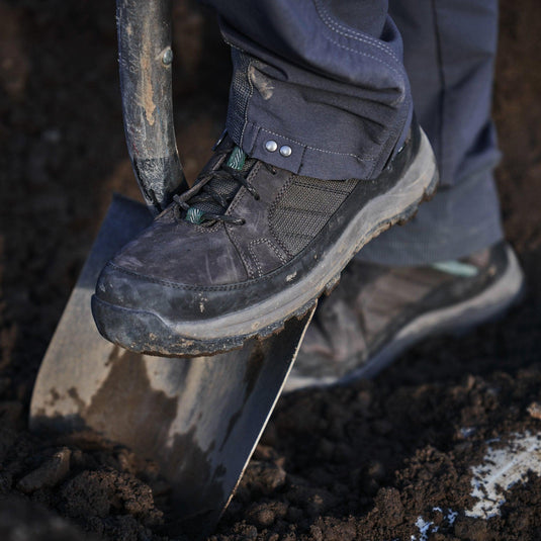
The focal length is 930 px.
> From the rubber outsole located at (286, 300), how far is the hiking boot located at (250, 250)?
4.7cm
> Please report the distance between the lens and the rubber outsole located at (286, 300).
67.0cm
> Range to the boot tongue located at (219, 188)?
67.4cm
> Along the viewing direction, how far away is the hiking boot located at (250, 250)?
65.7cm
> Identify whichever of the spot at (333, 91) and the metal shovel blade located at (161, 393) lies farther from the camera.
the metal shovel blade located at (161, 393)
